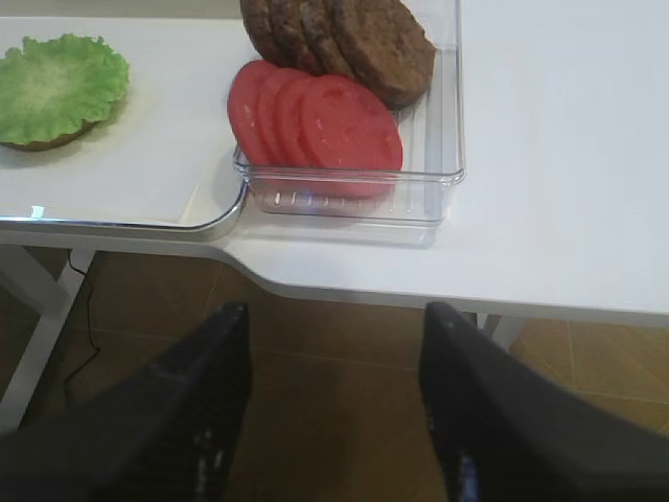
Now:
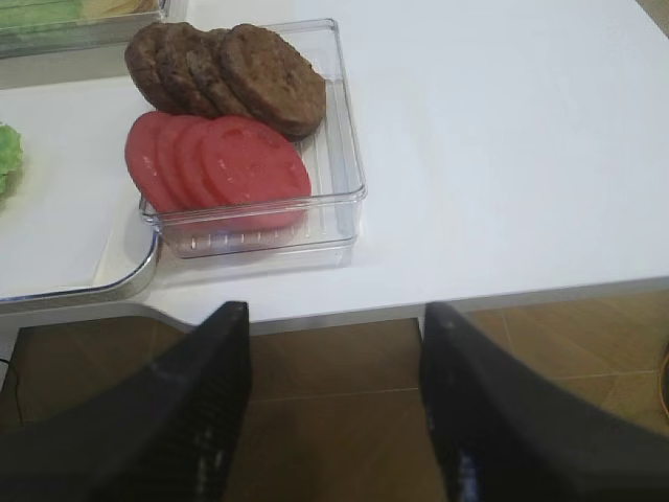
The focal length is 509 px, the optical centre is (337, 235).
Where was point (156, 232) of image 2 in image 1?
[245, 182]
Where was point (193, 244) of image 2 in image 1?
[278, 199]
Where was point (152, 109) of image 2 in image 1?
[258, 57]
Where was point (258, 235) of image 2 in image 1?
[342, 202]
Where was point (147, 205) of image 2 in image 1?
[241, 155]
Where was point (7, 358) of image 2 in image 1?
[85, 270]
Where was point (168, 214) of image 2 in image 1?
[260, 167]
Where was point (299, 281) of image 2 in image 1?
[376, 256]
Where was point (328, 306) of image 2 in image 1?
[402, 287]
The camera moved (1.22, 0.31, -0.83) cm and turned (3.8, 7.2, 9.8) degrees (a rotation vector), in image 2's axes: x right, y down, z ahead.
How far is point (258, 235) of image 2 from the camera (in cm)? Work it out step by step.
Match in image 1: (342, 202)
Lens distortion: small
With the camera's turn undone = (342, 202) rotated by (-3.8, -7.2, -9.8) degrees = (275, 241)
Parallax in x = 275 − 258 = 17 px
Pixels from centre = 275 − 337 = -62 px
Depth = (focal length × move right − pixels from centre × move ahead) ÷ parallax = (509 × 1.22 − (-62) × (-0.83)) ÷ 17 = (620.98 − 51.46) ÷ 17 = 569.52 ÷ 17 = 33.5 cm
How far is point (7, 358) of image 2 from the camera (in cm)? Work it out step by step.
Match in image 1: (85, 270)
Lens distortion: small
With the camera's turn undone = (85, 270) rotated by (-3.8, -7.2, -9.8) degrees = (11, 360)
Parallax in x = 11 − 7 = 4 px, too small to triangulate
Depth by eye ≈ 117.3 cm
